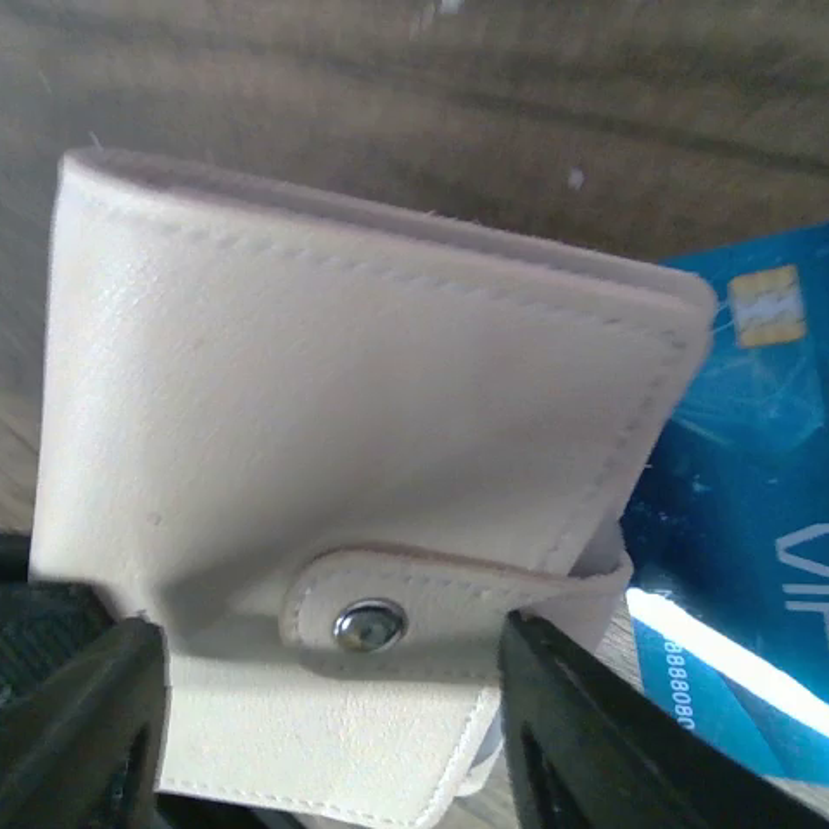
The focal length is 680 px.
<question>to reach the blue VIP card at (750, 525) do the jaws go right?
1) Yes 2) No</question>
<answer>1)</answer>
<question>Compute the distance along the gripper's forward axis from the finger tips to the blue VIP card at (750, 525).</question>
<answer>1.7 centimetres</answer>
